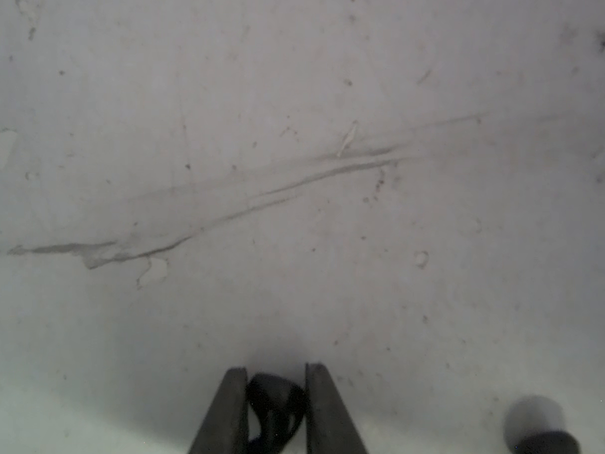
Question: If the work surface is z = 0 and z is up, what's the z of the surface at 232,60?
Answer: 0 centimeters

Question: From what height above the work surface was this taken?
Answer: 9 centimeters

